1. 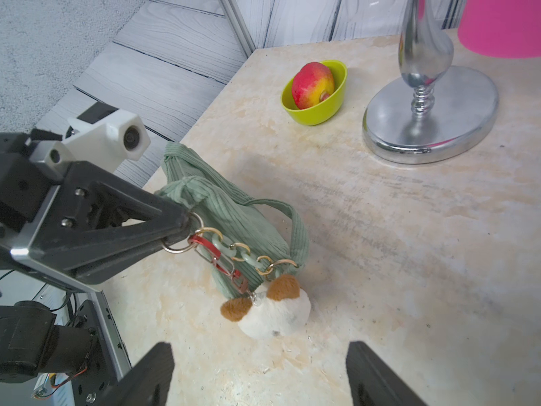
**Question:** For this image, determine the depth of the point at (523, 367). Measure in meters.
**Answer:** about 0.178m

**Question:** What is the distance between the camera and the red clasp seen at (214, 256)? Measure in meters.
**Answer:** about 0.162m

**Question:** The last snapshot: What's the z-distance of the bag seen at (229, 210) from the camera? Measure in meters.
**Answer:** about 0.177m

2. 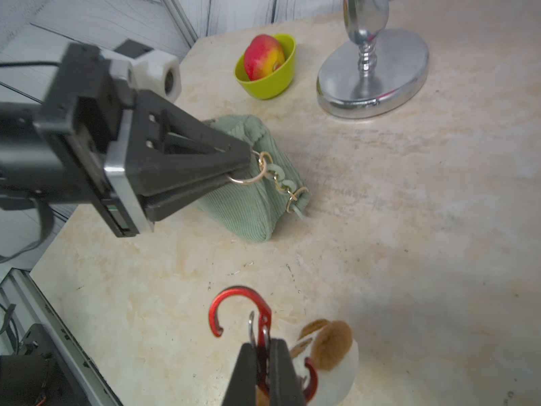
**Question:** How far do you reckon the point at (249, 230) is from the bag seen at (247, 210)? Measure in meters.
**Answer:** about 0.027m

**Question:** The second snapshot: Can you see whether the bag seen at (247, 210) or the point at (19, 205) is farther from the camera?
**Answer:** the bag seen at (247, 210)

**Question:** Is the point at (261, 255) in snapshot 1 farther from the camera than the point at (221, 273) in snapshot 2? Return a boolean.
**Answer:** false

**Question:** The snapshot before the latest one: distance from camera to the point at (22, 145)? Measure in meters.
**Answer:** about 0.125m

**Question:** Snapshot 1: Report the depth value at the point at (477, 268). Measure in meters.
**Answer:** about 0.219m

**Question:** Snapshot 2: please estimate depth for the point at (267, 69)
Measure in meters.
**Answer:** about 0.371m

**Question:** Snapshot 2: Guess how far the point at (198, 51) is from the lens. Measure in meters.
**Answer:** about 0.604m

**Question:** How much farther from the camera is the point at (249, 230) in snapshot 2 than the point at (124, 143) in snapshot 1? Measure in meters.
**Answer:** 0.055m

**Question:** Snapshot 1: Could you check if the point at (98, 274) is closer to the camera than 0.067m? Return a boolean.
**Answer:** false

